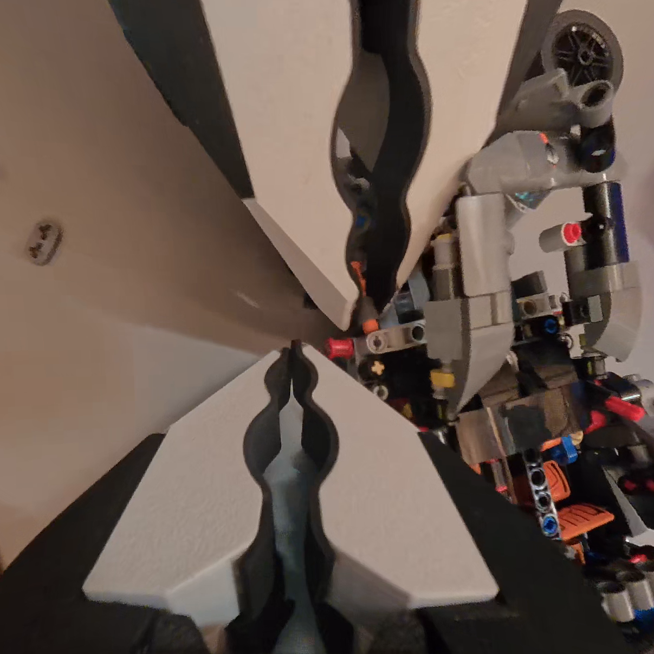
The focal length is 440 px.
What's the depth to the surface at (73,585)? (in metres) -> 0.056 metres
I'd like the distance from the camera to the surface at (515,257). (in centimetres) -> 20.7 centimetres
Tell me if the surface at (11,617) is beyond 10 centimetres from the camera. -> no
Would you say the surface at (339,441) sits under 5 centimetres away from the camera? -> no
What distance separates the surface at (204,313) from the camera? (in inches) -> 6.5 inches
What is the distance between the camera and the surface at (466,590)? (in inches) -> 2.4 inches
